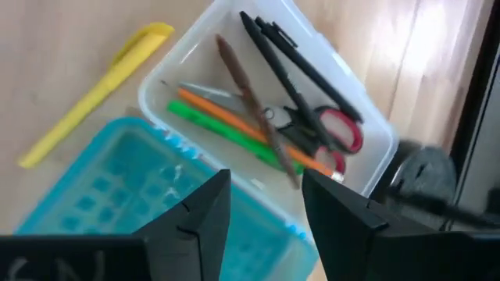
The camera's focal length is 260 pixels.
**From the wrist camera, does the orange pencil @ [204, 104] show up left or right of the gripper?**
left

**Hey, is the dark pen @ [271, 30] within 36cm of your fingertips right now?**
yes

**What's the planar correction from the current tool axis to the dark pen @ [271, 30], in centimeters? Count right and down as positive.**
[0.8, -6.7]

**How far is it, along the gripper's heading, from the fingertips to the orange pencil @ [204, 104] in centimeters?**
10.2

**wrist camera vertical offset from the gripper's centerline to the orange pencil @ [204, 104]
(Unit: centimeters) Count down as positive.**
-1.2

